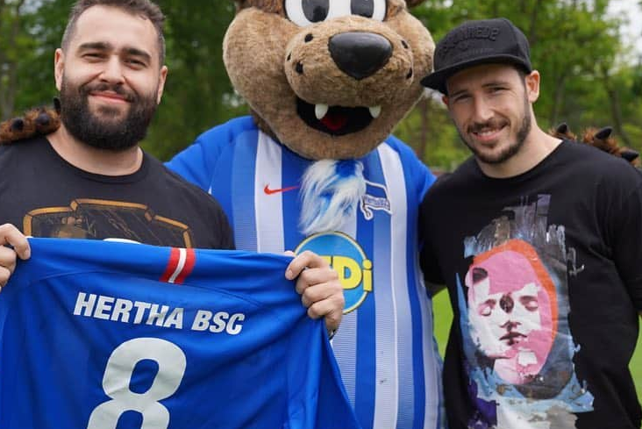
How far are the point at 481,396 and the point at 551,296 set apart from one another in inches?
15.4

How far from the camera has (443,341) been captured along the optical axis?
902 centimetres

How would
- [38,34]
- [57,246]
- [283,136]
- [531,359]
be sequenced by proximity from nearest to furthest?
1. [57,246]
2. [531,359]
3. [283,136]
4. [38,34]

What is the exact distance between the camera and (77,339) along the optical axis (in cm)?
230

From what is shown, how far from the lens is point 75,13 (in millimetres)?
2713

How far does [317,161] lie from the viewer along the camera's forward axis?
132 inches

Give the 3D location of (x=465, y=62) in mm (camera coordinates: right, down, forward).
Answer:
(453, -476, 2752)

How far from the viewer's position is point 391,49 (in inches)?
127

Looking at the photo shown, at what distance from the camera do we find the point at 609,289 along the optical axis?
272cm

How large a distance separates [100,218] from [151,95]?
0.43m

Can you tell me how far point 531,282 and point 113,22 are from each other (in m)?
1.53

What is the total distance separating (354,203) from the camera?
3.23 meters

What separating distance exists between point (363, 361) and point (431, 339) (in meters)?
0.33

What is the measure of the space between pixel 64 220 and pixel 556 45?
23360 mm

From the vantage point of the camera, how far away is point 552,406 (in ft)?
8.86

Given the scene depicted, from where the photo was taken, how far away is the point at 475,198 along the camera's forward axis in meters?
2.93

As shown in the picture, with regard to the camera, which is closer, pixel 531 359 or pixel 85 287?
pixel 85 287

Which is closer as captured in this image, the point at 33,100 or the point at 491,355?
the point at 491,355

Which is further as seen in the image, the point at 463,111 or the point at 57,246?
the point at 463,111

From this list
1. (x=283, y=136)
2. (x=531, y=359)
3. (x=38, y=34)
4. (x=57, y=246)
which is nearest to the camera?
(x=57, y=246)

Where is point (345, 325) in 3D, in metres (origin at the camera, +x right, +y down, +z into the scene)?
(0.09, 0.41, 3.15)

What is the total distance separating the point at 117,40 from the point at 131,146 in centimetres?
32

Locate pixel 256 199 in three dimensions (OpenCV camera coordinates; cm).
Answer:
(-24, -6, 328)
